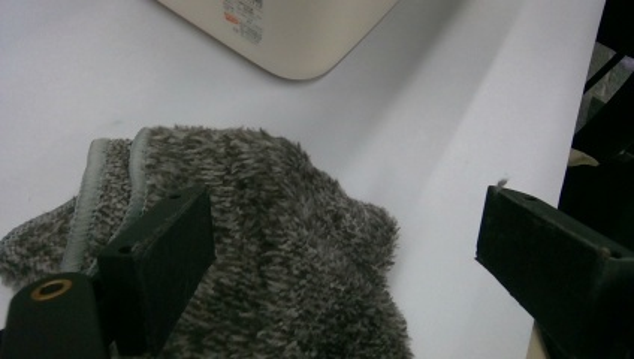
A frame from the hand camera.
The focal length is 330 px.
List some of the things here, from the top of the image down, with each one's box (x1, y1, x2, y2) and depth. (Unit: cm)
- beige plastic appliance: [158, 0, 398, 79], 17.4 cm
- gray fuzzy cloth: [0, 127, 411, 358], 10.7 cm

